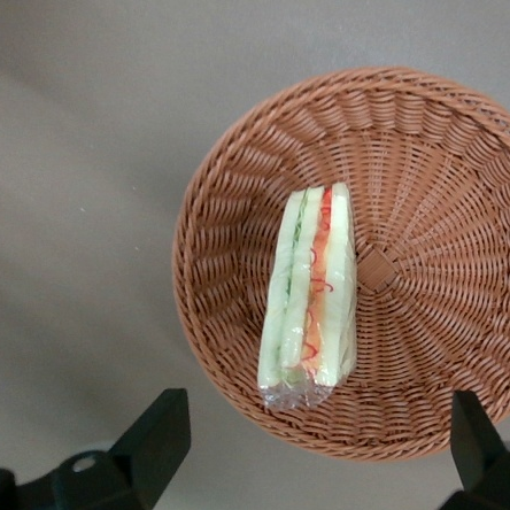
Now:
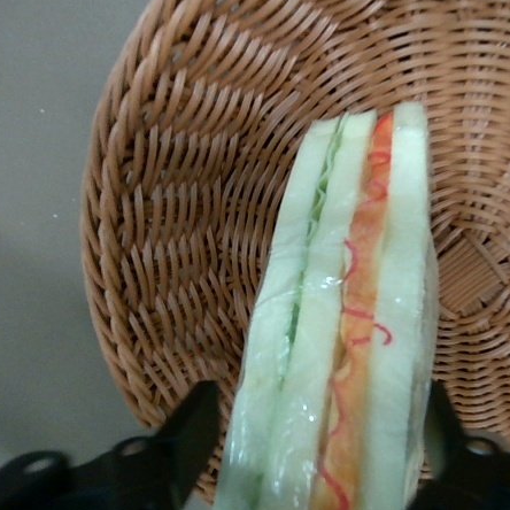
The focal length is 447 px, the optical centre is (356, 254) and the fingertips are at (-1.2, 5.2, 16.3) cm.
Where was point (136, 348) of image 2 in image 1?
[199, 316]
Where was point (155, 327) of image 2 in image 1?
[208, 305]
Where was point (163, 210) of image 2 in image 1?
[213, 241]
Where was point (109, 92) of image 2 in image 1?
[193, 183]
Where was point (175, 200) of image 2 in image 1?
[219, 235]
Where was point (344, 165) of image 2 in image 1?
[309, 214]
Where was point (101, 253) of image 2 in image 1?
[184, 262]
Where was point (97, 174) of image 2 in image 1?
[184, 222]
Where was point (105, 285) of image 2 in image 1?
[184, 280]
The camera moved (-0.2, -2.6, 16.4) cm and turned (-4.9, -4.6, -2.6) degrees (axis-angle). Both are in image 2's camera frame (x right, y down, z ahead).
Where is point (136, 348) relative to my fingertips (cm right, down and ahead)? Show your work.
Same point in image 1: (199, 316)
Lens distortion: small
With the camera's turn undone = (199, 316) rotated by (4.9, 4.6, 2.6) degrees = (238, 270)
Shift in x = 238 - 136 = 102 px
Pixels from centre = 238 - 356 = -118 px
Depth = (focal length * move right - pixels from centre * move ahead) / shift = (447 * (-0.2) - (-118) * 16.4) / 102 = (-89.4 - (-1935.2)) / 102 = 1845.8 / 102 = 18.1 cm
Right of the camera = (x - centre x) * depth / focal length = (136 - 356) * 18.1 / 447 = -8.9 cm
Down from the camera = (y - centre y) * depth / focal length = (348 - 254) * 18.1 / 447 = 3.8 cm
Offset = (right, down, depth) - fingertips = (-8.9, 3.8, 18.1) - (-1.2, 5.2, 16.3) = (-7.7, -1.4, 1.8) cm
Between the fingers? no
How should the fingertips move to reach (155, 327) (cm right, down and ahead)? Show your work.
Same point in image 1: (208, 305)
Lens distortion: small
With the camera's turn undone = (208, 305) rotated by (4.9, 4.6, 2.6) degrees = (246, 260)
Shift in x = 246 - 155 = 91 px
Pixels from centre = 246 - 356 = -110 px
Depth = (focal length * move right - pixels from centre * move ahead) / shift = (447 * (-0.2) - (-110) * 16.4) / 91 = (-89.4 - (-1804)) / 91 = 1714.6 / 91 = 18.8 cm
Right of the camera = (x - centre x) * depth / focal length = (155 - 356) * 18.8 / 447 = -8.5 cm
Down from the camera = (y - centre y) * depth / focal length = (327 - 254) * 18.8 / 447 = 3.1 cm
Offset = (right, down, depth) - fingertips = (-8.5, 3.1, 18.8) - (-1.2, 5.2, 16.3) = (-7.3, -2.1, 2.5) cm
Between the fingers? no
